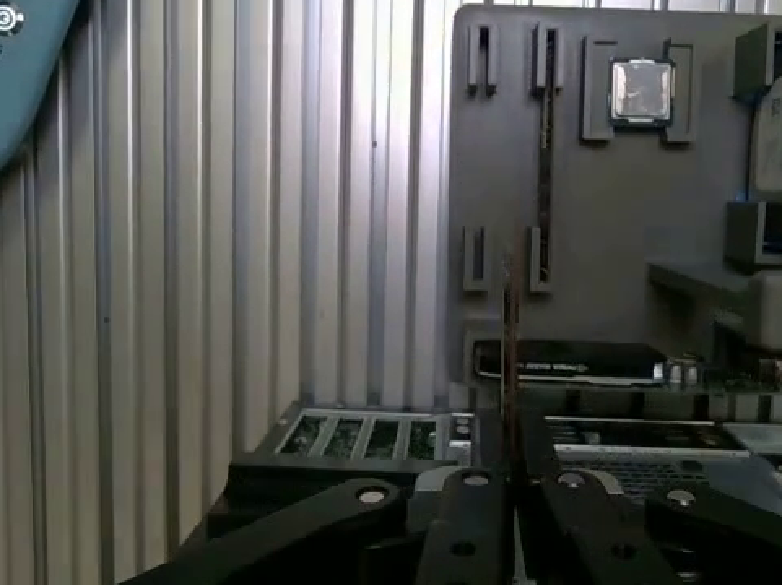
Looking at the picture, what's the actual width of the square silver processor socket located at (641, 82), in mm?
33
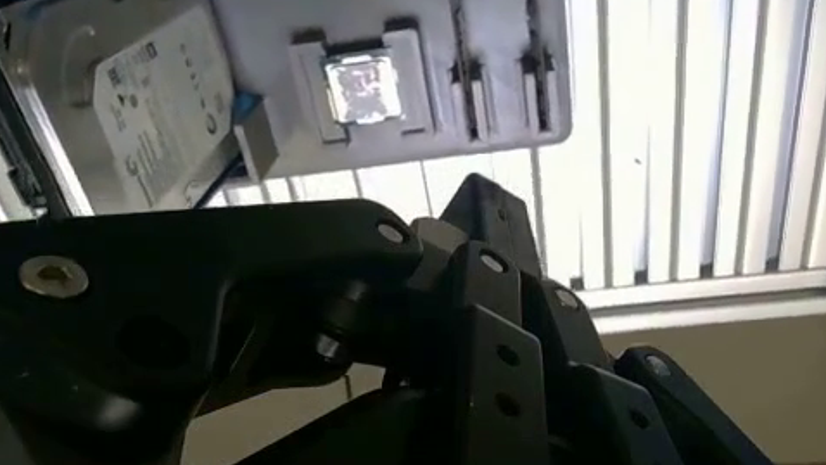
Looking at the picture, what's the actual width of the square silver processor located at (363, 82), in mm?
35
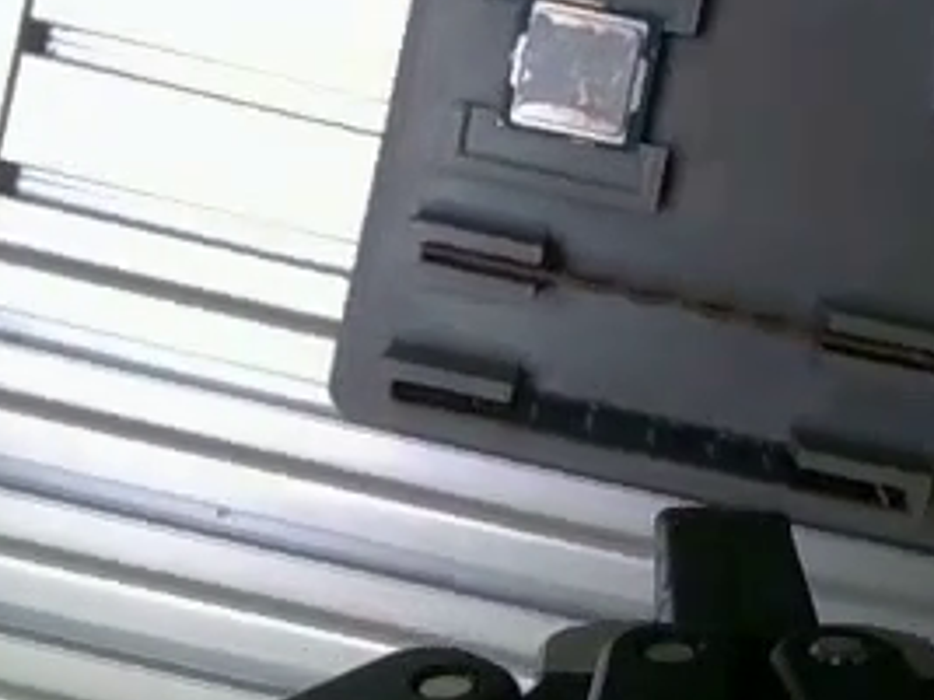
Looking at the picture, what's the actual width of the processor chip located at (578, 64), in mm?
35
